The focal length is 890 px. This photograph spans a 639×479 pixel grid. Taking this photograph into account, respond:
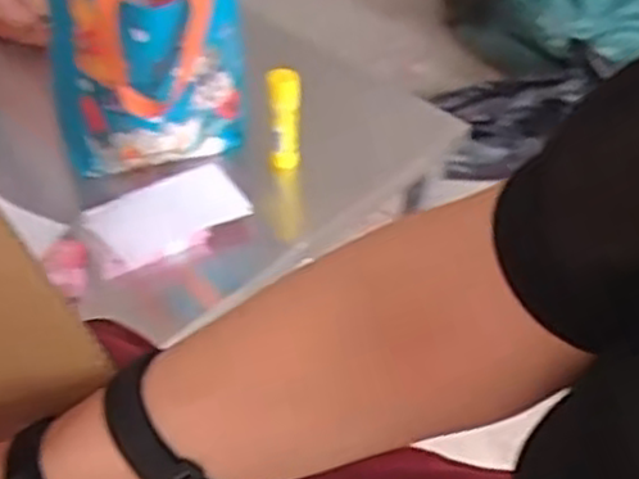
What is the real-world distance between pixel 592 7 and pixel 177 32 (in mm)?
1253

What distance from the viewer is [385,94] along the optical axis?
1477mm

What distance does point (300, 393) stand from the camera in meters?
0.366

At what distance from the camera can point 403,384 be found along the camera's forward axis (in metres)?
0.362

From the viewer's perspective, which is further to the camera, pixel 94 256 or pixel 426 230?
pixel 94 256

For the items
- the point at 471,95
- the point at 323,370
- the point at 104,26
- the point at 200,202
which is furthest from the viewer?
the point at 471,95

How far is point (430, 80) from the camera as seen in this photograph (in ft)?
7.053

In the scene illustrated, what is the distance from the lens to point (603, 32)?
1.893 metres

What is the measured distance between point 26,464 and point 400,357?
0.582 ft

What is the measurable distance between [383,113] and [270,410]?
111.3cm

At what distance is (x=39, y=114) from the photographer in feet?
4.087

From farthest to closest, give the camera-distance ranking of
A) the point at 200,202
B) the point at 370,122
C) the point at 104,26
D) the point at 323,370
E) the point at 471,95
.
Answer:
the point at 471,95 → the point at 370,122 → the point at 200,202 → the point at 104,26 → the point at 323,370

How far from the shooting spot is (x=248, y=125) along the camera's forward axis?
1055 millimetres

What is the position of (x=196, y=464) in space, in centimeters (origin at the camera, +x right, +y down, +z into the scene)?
(-5.4, 9.9, 38.4)

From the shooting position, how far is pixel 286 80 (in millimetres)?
945

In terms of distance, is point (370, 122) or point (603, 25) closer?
point (370, 122)

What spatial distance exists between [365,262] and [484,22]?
5.605ft

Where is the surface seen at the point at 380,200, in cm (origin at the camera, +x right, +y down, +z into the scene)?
(6.6, -4.2, 101.2)

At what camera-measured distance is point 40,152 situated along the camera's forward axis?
1208 millimetres

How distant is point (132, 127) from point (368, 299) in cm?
63.7

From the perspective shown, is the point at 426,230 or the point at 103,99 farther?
the point at 103,99

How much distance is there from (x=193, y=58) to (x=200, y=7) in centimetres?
5.8

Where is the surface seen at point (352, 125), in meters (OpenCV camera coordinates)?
(0.048, -0.177, 1.414)
